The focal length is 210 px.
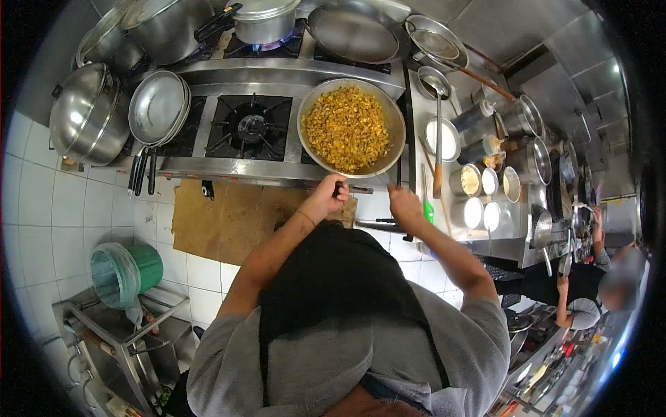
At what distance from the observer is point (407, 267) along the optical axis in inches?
58.13

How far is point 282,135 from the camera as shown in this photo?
2.353ft

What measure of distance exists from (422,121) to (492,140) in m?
0.274

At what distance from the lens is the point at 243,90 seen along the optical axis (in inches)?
27.67

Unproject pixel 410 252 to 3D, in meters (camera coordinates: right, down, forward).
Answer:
(0.595, 0.383, 1.469)

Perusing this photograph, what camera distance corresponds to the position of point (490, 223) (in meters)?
0.634

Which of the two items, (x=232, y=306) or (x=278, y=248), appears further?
(x=278, y=248)

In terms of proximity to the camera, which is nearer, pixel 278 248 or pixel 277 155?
pixel 278 248

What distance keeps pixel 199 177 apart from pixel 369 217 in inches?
41.01

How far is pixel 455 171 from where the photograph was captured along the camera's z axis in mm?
713

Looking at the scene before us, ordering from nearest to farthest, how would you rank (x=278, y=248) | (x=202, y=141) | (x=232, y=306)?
(x=232, y=306)
(x=278, y=248)
(x=202, y=141)

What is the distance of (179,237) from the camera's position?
1.152 meters

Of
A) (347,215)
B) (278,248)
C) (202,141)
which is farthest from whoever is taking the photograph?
(347,215)

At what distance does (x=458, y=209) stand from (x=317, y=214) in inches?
21.90

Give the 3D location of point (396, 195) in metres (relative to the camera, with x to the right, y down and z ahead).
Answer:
(0.163, -0.013, 0.508)

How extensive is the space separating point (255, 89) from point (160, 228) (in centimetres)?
113.5

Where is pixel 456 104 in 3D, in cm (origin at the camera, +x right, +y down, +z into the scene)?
(54.7, -41.9, 74.3)

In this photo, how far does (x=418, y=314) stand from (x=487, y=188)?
65.7cm

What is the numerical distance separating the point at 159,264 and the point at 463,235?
1776 millimetres

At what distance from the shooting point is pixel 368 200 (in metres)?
1.438

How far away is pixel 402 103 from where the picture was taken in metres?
0.738

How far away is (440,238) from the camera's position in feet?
1.402
